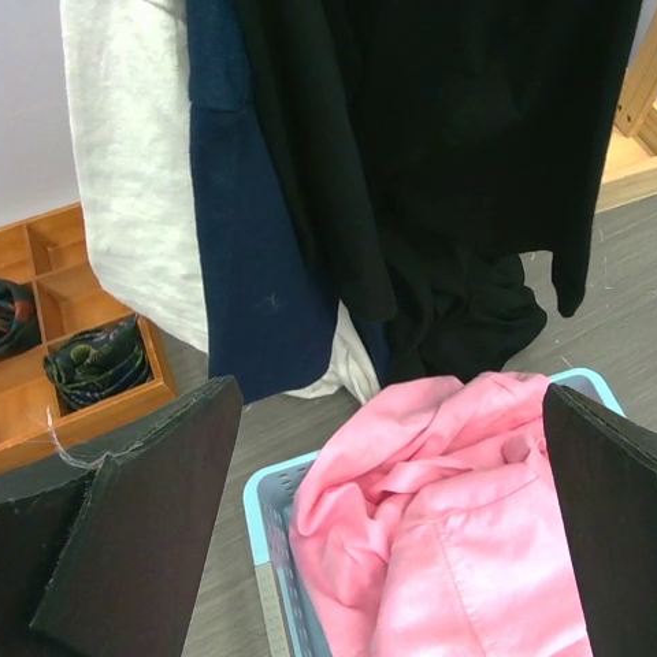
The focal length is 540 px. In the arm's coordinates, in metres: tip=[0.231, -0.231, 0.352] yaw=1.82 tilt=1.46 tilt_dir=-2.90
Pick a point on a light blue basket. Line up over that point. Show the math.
Light blue basket: pixel (296, 635)
Going straight down, the gripper lands at: (391, 557)
Offset right in the image ≈ -0.066 m
Offset up in the image ≈ -0.043 m
Image right, in the arm's axes = (cos(yaw), sin(yaw)) = (cos(1.82), sin(1.82)) = (-0.247, 0.969)
Image up, in the arm's axes = (-sin(yaw), cos(yaw)) = (-0.969, -0.247)
Move = offset right × image right + offset up × image up = -0.066 × (-0.247, 0.969) + (-0.043) × (-0.969, -0.247) = (0.058, -0.053) m
Goal = tip + move = (0.231, -0.231) + (0.058, -0.053) = (0.289, -0.284) m
Distance to move = √(0.058² + (-0.053)²) = 0.079 m
Lined up before moving (within 0.02 m)? 0.079 ≥ 0.02, so no
